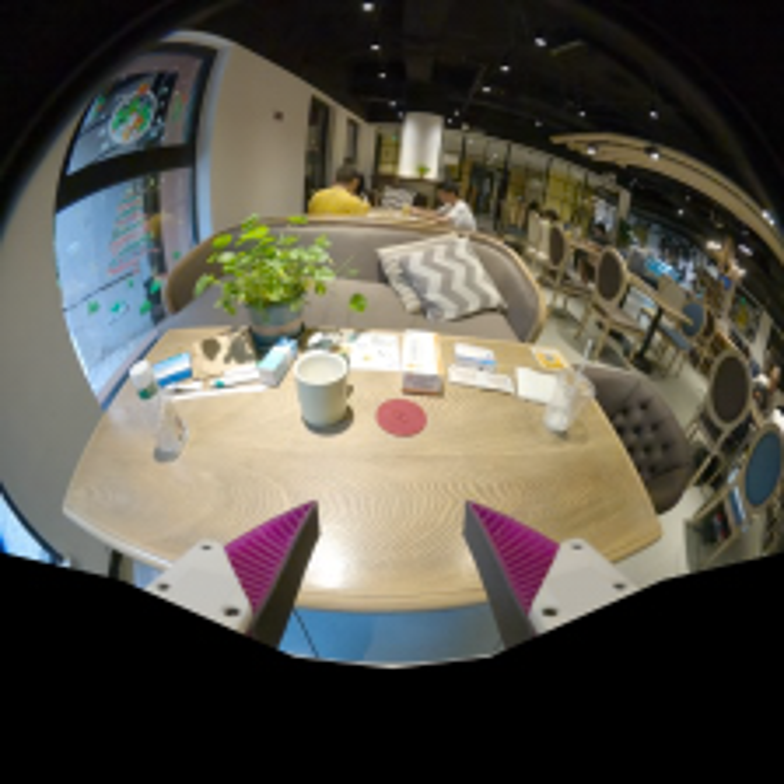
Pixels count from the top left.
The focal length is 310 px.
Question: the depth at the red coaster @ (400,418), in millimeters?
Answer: 537 millimeters

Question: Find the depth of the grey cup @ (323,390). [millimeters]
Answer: 446 millimeters

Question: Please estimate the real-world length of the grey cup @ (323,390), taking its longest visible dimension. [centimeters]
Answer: 12.8 centimeters

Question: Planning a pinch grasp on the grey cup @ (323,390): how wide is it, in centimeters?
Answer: 7.5 centimeters

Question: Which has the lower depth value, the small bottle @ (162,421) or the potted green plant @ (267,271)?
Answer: the small bottle

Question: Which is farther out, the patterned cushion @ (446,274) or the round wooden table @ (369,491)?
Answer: the patterned cushion

